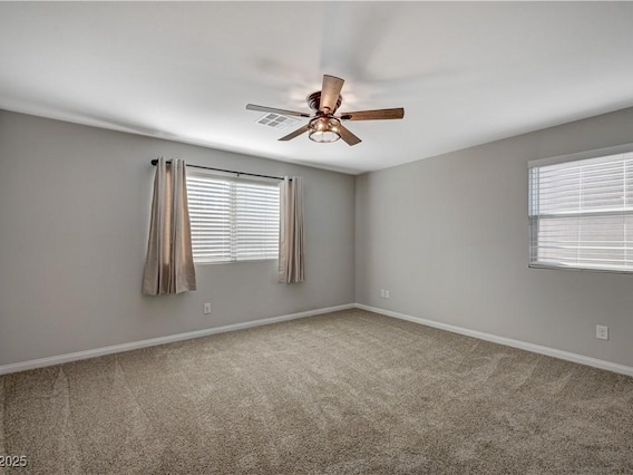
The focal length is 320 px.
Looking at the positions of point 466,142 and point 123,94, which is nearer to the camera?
point 123,94

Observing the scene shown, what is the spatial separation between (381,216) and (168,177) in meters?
3.28

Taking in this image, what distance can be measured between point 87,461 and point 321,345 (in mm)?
2413

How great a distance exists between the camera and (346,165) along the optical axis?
520 centimetres

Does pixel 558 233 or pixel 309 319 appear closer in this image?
pixel 558 233

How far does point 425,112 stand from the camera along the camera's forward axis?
307cm

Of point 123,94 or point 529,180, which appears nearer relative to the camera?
point 123,94

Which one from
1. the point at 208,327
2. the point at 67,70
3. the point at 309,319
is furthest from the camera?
the point at 309,319

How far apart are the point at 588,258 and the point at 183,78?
408 cm

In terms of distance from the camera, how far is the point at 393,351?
3.60m

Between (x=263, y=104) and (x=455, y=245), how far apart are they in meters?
3.09

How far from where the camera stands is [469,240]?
422 cm

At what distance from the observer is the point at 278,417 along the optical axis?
89.8 inches

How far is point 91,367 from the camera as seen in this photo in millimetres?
3180

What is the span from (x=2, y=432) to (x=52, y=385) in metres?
0.71

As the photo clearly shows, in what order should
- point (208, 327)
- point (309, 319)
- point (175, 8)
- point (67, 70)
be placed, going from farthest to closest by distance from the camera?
point (309, 319) > point (208, 327) > point (67, 70) > point (175, 8)

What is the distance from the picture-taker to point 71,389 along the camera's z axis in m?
2.71

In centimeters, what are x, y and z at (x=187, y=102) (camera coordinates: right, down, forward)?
(-114, -121, 289)

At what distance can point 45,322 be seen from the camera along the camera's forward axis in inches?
127

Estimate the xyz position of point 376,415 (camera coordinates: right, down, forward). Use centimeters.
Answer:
(43, 127, 230)

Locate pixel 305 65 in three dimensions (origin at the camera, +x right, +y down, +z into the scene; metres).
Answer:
(-0.07, -1.21, 2.26)

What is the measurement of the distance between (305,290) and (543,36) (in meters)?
4.19

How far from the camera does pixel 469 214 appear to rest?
13.8ft
